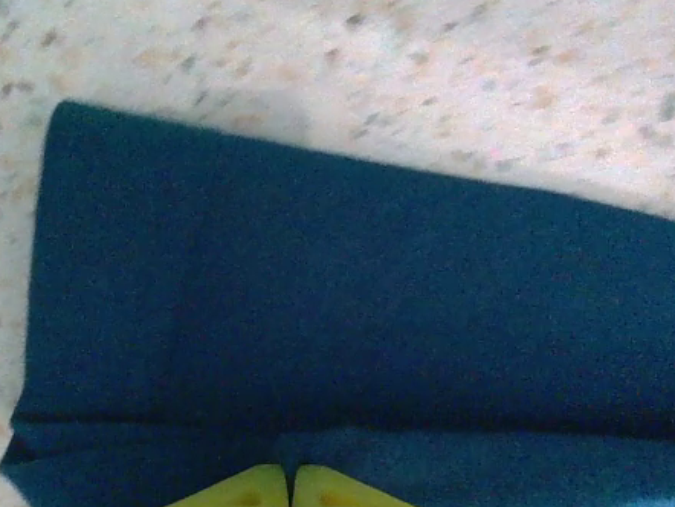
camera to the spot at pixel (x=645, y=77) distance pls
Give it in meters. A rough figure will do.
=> 0.12 m
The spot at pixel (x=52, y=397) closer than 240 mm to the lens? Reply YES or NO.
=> YES
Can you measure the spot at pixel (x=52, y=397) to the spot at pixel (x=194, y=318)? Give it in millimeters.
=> 30 mm
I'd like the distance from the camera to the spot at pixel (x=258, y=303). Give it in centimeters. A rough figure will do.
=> 11 cm
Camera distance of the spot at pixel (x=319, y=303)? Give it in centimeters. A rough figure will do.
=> 11 cm
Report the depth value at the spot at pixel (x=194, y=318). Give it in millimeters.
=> 107 mm
